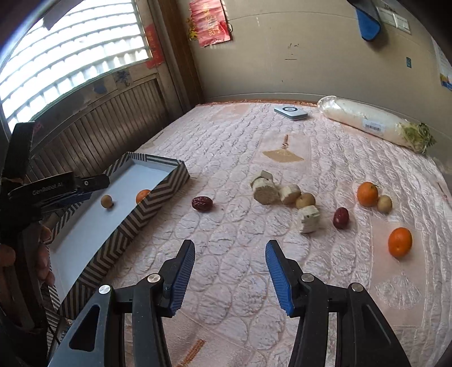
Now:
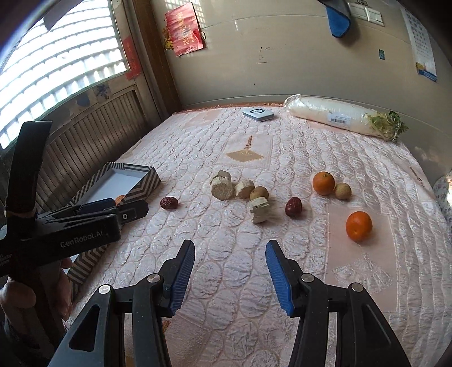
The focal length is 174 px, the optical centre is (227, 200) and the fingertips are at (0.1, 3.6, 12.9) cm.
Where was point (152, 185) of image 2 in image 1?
[180, 181]
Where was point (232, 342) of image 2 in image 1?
[276, 362]
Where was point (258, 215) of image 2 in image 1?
[308, 225]
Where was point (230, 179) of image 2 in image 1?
[273, 182]
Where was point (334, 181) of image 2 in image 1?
[377, 193]
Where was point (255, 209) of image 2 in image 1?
[306, 219]
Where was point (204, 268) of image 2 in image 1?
[247, 283]
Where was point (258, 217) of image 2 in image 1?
[308, 227]
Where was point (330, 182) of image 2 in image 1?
[375, 194]
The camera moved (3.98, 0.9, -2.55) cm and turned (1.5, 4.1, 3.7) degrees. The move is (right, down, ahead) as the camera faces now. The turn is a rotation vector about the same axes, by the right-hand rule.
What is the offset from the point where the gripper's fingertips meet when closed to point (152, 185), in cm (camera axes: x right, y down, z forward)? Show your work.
Same point in image 1: (180, 181)
Lens distortion: too large to triangulate
Depth ≈ 29.8 cm
Right of the camera ≈ -13.8 cm
Down from the camera ≈ -2.8 cm
From the fingertips = (right, down, depth) − fingertips = (-13.8, -2.8, 29.8) − (0.1, 3.6, 12.9) = (-13.9, -6.4, 16.9) cm
Would the fingertips close on that exact spot? no
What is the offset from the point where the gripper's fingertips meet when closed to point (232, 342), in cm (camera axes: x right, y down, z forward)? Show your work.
Same point in image 1: (276, 362)
Lens distortion: too large to triangulate
Depth ≈ 12.2 cm
Right of the camera ≈ 0.5 cm
Down from the camera ≈ 13.1 cm
From the fingertips = (right, down, depth) − fingertips = (0.5, 13.1, 12.2) − (0.1, 3.6, 12.9) = (0.4, 9.5, -0.7) cm
Would the fingertips close on that exact spot? no
